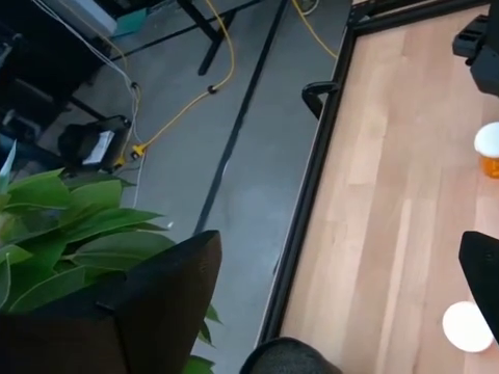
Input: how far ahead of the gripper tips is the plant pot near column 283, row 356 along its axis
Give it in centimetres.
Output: Roughly 19.2 centimetres.
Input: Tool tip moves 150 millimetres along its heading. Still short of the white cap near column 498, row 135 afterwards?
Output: Yes.
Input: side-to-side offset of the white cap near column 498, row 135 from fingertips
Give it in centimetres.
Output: Close to 21.9 centimetres to the right.
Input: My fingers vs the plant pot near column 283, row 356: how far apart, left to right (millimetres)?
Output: Roughly 31 millimetres to the left for the plant pot near column 283, row 356.
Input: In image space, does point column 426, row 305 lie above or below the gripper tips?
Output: In the shot, point column 426, row 305 is below the gripper tips.
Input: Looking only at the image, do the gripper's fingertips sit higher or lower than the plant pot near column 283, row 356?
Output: In the image, the gripper's fingertips appear higher than the plant pot near column 283, row 356.
